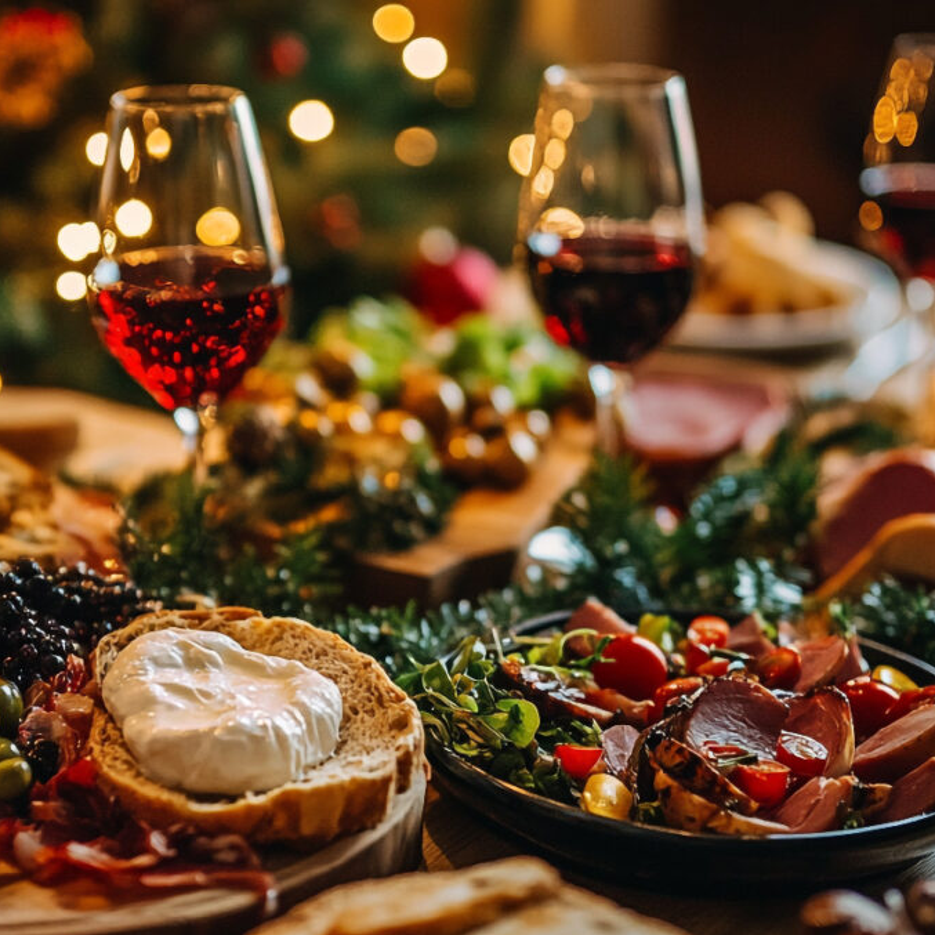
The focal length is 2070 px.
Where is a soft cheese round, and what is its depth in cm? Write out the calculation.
Position in the image: (218, 711)
Endpoints: (102, 687), (334, 736)
Apparent size = sqrt((334 - 102)**2 + (736 - 687)**2) = 237 px
Actual size ~ 8.9 cm
Depth = focal length * actual size / apparent size = 2070 * 8.9 / 237 = 77.7 cm
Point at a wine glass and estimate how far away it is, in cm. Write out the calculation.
Position in the image: (188, 249)
Endpoints: (180, 86), (196, 478)
Apparent size = sqrt((196 - 180)**2 + (478 - 86)**2) = 392 px
Actual size ~ 18.6 cm
Depth = focal length * actual size / apparent size = 2070 * 18.6 / 392 = 98.2 cm
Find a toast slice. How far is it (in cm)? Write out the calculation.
Position in the image: (304, 798)
Endpoints: (94, 727), (423, 752)
Apparent size = sqrt((423 - 94)**2 + (752 - 727)**2) = 330 px
Actual size ~ 12.4 cm
Depth = focal length * actual size / apparent size = 2070 * 12.4 / 330 = 77.8 cm
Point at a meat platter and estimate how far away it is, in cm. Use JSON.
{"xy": [756, 832], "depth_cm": 75.7}
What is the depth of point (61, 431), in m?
1.25
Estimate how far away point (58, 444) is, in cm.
125.2
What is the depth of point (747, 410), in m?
1.32
